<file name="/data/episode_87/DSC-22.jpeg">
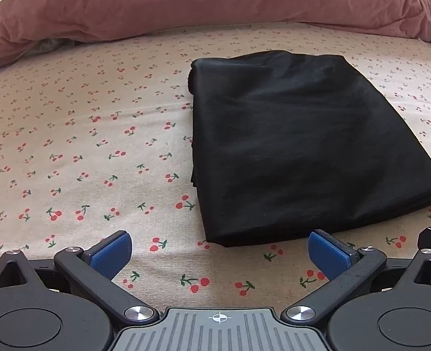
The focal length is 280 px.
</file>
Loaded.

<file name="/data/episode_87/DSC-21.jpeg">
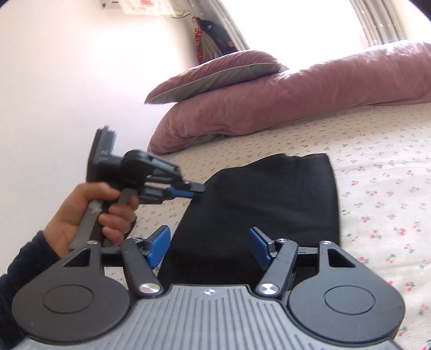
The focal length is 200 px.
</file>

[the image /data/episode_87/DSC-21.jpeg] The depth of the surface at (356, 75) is forty-four centimetres.
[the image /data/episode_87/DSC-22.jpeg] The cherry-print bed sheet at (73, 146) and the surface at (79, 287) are twenty-four centimetres apart.
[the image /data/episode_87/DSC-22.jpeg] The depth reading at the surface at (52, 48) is fifty-six centimetres.
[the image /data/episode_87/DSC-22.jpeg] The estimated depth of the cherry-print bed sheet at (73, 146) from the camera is twenty-seven centimetres.
